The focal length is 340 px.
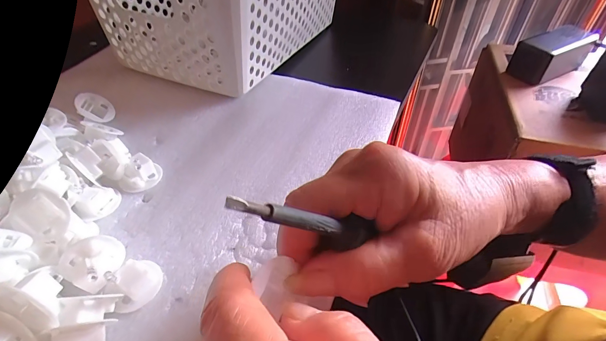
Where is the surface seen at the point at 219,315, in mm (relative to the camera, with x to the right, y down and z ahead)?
(-27, 47, 109)

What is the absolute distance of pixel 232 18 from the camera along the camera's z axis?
299mm

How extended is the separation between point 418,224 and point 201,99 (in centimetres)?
28.3

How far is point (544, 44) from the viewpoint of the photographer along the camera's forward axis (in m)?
0.501

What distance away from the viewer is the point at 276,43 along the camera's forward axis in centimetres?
37.5

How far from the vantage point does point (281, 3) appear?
355 millimetres

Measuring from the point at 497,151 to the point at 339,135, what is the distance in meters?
0.474

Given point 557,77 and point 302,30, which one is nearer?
point 302,30

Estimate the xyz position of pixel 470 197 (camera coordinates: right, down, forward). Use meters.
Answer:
(0.078, 0.013, 0.157)

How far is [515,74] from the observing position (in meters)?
0.517

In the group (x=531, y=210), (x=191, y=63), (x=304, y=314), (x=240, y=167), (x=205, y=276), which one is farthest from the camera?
(x=191, y=63)

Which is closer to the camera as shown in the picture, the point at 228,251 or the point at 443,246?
the point at 443,246

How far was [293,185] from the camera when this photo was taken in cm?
26.6

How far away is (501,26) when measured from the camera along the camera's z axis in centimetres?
70.8

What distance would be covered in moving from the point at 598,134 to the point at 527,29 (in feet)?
1.390

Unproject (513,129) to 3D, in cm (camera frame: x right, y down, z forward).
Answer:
(38.2, -7.5, 61.2)

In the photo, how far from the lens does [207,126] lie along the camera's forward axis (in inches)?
12.72

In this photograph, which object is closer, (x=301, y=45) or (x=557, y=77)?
(x=301, y=45)

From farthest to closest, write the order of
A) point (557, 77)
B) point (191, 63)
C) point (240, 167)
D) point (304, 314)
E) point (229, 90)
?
point (557, 77) → point (191, 63) → point (229, 90) → point (240, 167) → point (304, 314)

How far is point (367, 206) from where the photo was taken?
0.141 meters

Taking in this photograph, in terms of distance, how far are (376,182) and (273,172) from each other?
15.2 cm

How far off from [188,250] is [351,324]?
142 millimetres

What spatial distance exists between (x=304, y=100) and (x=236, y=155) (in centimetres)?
10.6
